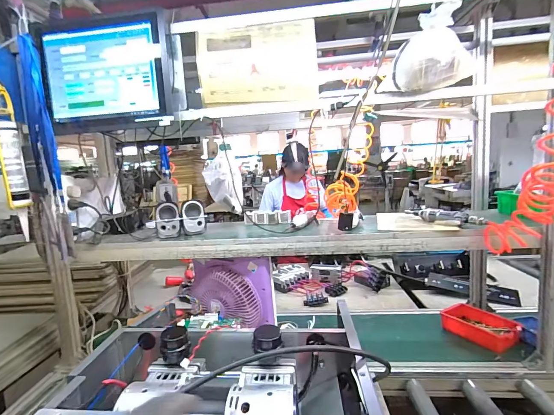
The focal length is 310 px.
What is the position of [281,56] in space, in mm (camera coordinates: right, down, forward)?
(11, -384, 777)

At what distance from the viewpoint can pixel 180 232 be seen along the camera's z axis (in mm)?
1009

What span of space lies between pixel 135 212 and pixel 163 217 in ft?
0.61

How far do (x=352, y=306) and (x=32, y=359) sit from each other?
124.0 centimetres

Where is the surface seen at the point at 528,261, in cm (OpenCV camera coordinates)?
(130.0, 28.0, 165.6)

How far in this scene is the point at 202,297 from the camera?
1034mm

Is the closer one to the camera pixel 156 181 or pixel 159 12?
pixel 159 12

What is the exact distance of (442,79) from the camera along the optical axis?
0.79 meters

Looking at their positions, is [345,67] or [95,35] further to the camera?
[345,67]

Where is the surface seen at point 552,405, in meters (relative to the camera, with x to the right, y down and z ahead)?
(0.669, 0.482, 0.783)

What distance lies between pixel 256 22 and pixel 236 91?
0.19 m

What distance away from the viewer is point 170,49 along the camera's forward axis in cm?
79.5

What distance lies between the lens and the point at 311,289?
1.47m

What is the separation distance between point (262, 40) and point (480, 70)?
2.851 feet

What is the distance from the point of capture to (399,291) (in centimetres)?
150.0

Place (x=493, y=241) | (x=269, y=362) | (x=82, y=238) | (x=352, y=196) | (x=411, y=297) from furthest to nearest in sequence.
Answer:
(x=411, y=297)
(x=352, y=196)
(x=82, y=238)
(x=493, y=241)
(x=269, y=362)

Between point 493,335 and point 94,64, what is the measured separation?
4.582 feet

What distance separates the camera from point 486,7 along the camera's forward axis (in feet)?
3.64

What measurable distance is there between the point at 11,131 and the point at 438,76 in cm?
107.2

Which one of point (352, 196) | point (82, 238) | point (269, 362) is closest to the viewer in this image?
point (269, 362)

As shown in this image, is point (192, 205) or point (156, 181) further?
point (156, 181)

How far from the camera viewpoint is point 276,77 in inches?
31.50

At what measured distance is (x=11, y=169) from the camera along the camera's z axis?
74.9 cm
